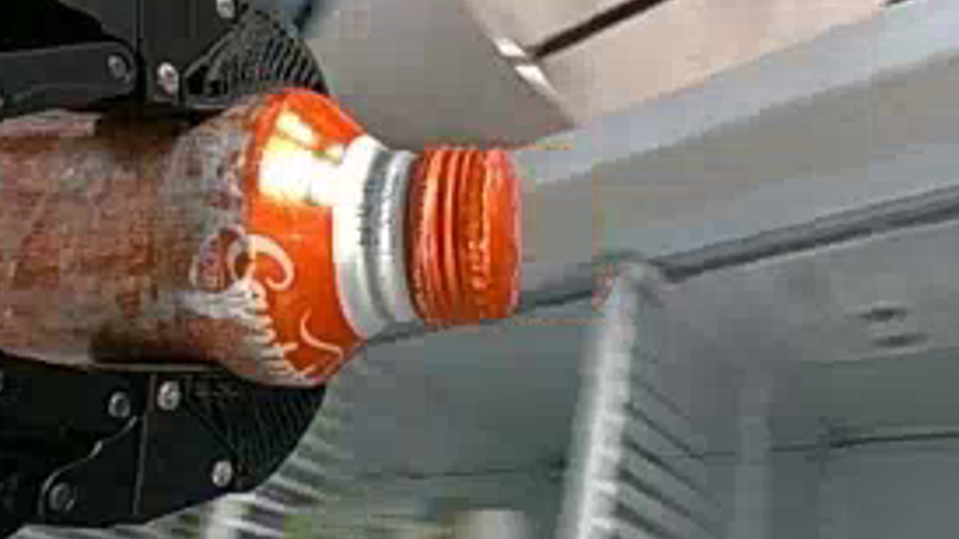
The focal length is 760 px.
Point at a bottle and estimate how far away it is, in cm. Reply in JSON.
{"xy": [236, 239], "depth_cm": 12.3}
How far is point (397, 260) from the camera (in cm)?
13.4
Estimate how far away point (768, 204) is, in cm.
37.8
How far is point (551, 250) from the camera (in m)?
0.44
